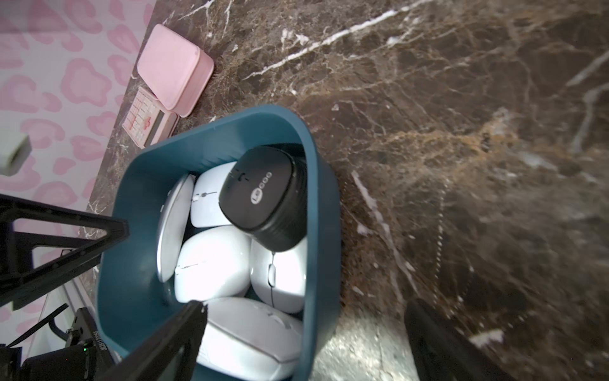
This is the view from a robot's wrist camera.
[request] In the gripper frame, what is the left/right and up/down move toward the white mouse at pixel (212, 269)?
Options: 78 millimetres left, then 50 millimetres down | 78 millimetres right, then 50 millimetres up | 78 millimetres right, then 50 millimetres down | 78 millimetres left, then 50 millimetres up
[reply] 78 millimetres left, then 50 millimetres down
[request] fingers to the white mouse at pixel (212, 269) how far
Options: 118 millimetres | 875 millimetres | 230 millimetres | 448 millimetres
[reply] 118 millimetres
